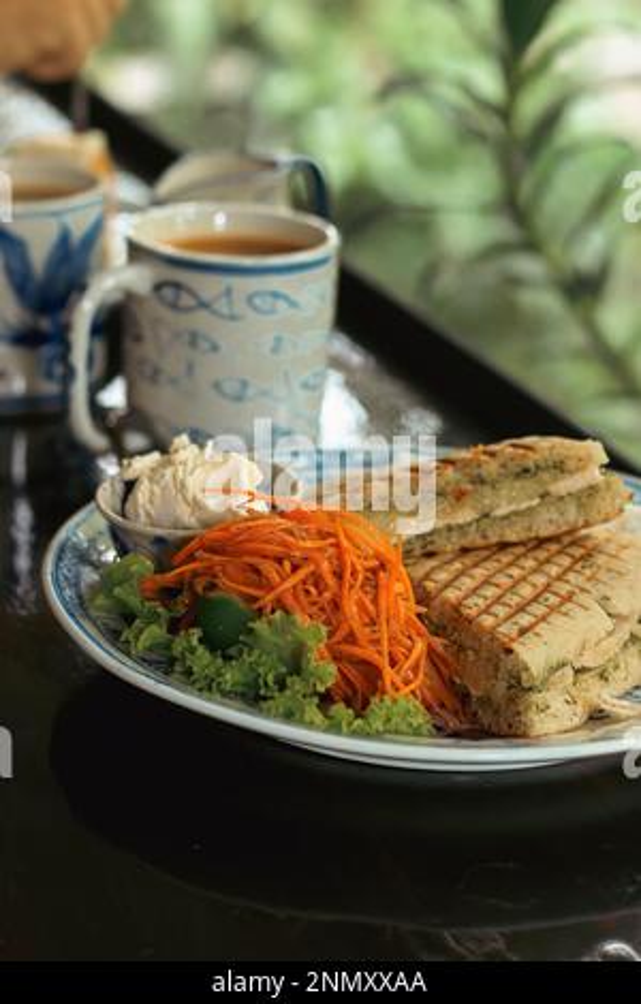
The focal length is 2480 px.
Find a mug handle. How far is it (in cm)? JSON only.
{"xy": [82, 340], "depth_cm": 97.3}
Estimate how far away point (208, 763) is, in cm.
76.3
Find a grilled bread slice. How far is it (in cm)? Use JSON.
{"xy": [518, 494], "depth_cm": 82.1}
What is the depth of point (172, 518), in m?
0.808
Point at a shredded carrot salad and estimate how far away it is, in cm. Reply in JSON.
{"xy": [325, 594], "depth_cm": 77.2}
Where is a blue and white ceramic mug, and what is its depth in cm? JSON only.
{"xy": [216, 321], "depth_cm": 94.7}
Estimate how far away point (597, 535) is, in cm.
82.5
